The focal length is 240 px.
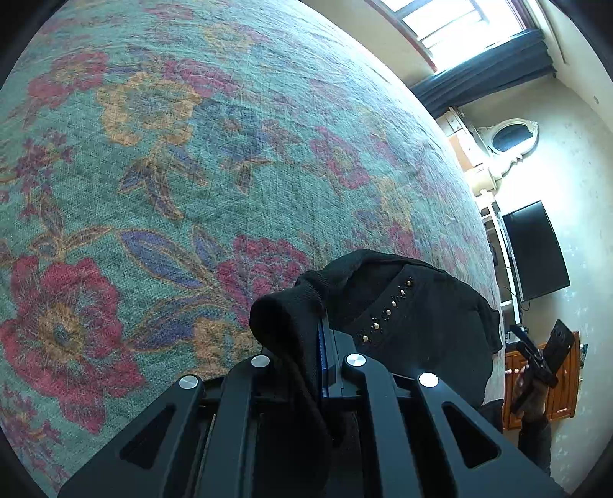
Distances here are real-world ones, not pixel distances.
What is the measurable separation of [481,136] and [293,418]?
136.09 inches

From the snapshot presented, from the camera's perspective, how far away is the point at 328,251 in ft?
0.571

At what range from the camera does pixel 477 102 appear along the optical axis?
2.081m

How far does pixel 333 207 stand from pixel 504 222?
2399 millimetres

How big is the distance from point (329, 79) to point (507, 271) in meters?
2.067

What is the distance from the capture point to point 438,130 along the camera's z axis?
1.060 metres

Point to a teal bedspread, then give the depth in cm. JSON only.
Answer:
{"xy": [161, 161], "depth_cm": 11.1}

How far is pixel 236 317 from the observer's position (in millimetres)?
116

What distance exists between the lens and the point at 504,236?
1.609m

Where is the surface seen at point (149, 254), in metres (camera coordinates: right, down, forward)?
(-0.076, 0.000, 0.096)

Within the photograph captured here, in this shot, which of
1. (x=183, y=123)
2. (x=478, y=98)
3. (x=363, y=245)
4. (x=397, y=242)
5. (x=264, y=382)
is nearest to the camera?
(x=264, y=382)

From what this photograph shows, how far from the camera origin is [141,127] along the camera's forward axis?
10.5 cm

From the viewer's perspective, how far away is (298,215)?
0.166m

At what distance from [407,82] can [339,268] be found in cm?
328.7

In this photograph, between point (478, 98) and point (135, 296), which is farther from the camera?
point (478, 98)

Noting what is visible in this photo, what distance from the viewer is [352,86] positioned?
0.357 meters

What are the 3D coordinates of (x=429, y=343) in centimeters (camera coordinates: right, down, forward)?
(12.6, 9.2, 20.6)

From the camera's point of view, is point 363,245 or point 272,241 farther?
point 363,245
